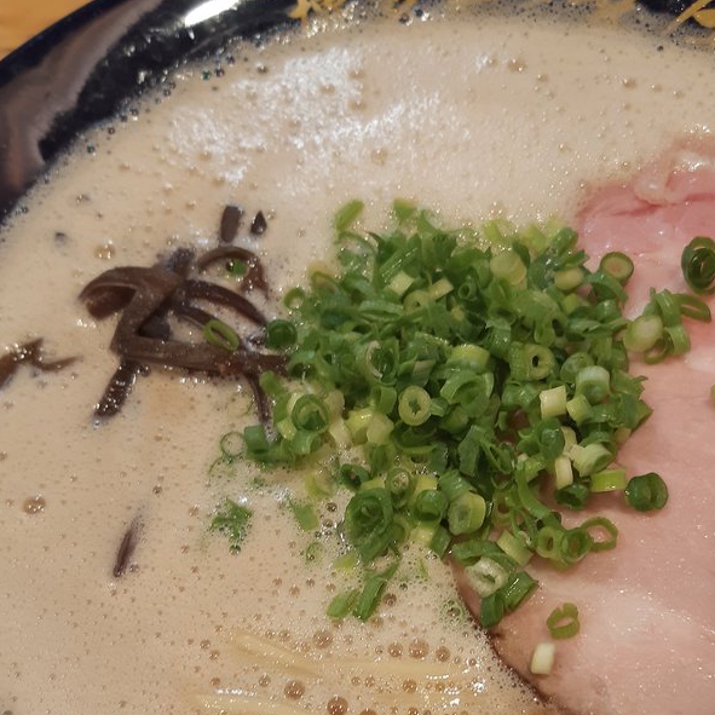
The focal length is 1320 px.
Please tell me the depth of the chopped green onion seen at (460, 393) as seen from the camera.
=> 233 mm from the camera.
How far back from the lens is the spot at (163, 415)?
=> Close to 252 mm.
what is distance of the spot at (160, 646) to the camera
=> It's about 229 mm away.
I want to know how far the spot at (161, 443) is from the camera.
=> The camera is 249 mm from the spot at (161, 443).
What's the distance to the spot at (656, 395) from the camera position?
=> Roughly 247 mm from the viewpoint.
